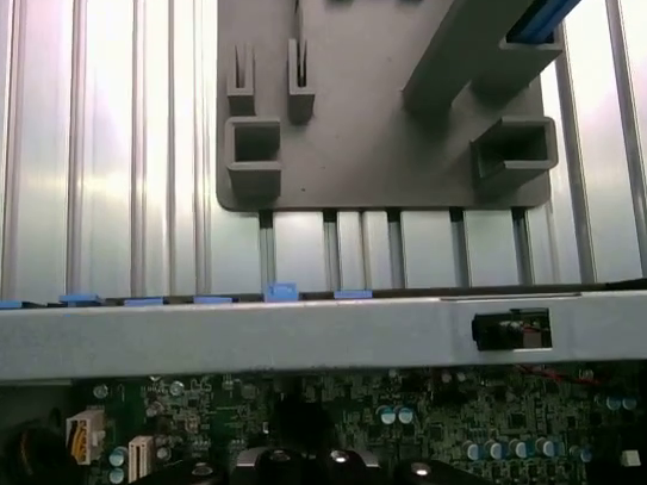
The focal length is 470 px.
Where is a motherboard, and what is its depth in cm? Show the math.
Location: (524, 429)
Edges: (101, 449), (628, 438)
Apparent size = sqrt((628 - 101)^2 + (449 - 438)^2) = 527 px
Actual size: about 28.6 cm
Distance from the camera = focal length * actual size / apparent size = 470 * 28.6 / 527 = 25.5 cm
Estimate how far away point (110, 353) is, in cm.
11.2
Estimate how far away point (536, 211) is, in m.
0.294
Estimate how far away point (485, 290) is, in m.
0.271
